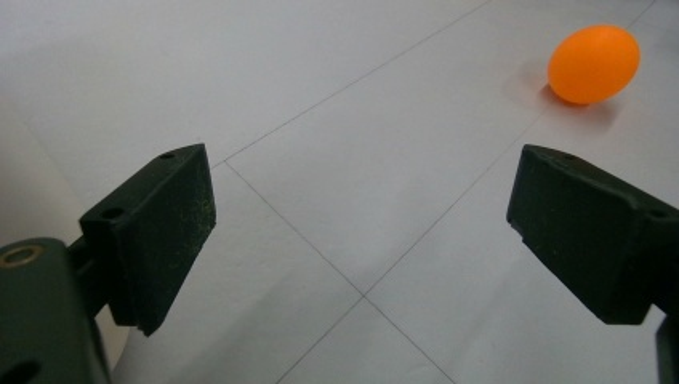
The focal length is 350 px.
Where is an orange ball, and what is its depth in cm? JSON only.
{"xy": [594, 58], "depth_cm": 17.6}
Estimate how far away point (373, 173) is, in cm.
16.4
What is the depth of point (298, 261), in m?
0.135
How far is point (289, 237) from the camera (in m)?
0.141
